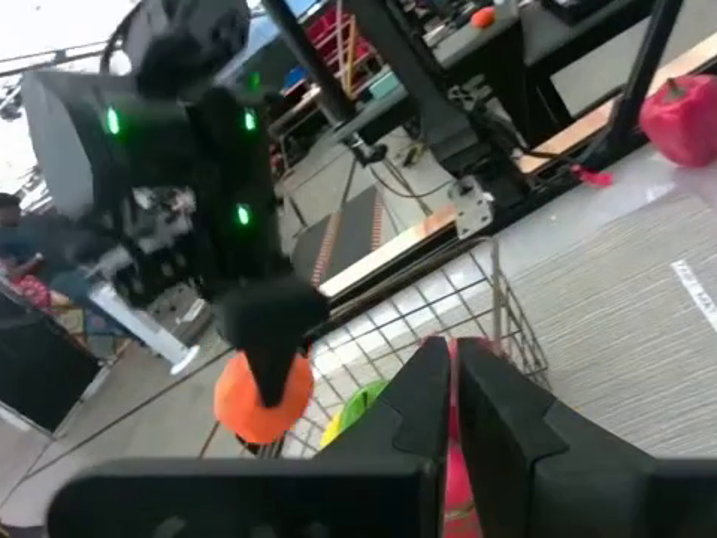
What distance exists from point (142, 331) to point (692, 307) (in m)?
4.02

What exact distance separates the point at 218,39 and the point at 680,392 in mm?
366

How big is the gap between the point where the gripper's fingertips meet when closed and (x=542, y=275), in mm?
405

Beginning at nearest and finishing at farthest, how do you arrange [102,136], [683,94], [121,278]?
1. [102,136]
2. [121,278]
3. [683,94]

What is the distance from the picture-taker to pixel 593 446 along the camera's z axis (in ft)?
0.19

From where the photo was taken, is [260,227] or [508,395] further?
[260,227]

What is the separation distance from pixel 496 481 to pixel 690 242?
404 millimetres

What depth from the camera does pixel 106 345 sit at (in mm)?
5360

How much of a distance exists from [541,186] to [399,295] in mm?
230

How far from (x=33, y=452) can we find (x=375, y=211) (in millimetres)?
3957

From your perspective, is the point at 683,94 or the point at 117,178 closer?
the point at 117,178

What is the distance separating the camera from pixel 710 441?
0.26m

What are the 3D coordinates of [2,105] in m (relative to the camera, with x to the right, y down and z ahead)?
(-3.332, -1.539, 4.891)

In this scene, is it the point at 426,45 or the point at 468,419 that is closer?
the point at 468,419

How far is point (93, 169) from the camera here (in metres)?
0.26

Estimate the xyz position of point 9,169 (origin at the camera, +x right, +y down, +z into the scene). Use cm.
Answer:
(-335.8, -96.2, 502.0)

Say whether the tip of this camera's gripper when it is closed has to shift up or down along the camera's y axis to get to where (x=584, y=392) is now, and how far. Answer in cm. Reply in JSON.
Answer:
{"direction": "down", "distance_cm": 7.2}

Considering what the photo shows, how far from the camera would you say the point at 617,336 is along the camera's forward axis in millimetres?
360

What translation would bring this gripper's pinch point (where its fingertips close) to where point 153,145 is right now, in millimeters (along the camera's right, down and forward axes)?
(-133, -88, 170)

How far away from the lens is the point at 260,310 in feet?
0.95

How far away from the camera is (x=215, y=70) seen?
1.025ft

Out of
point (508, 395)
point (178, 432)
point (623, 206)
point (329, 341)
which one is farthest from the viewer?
point (178, 432)

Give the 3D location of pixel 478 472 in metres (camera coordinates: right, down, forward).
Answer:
(0.021, 0.035, 0.080)

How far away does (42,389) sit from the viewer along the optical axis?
16.050ft

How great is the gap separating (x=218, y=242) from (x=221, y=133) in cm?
6.8

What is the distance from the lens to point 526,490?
0.06 m

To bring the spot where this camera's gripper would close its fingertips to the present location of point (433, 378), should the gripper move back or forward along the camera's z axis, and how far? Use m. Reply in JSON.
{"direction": "back", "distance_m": 0.026}
